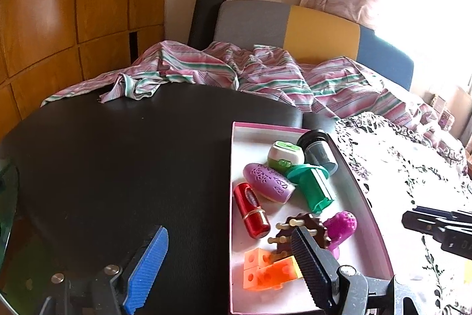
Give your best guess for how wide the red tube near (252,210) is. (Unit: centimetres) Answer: 2.3 centimetres.
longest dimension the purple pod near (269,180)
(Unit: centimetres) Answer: 7.3 centimetres.
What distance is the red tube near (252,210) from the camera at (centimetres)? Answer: 22.5 centimetres.
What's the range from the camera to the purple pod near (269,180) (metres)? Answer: 0.256 metres.
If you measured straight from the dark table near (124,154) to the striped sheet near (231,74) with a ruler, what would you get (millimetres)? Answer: 433 millimetres.
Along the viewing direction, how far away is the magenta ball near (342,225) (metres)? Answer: 0.186 metres.
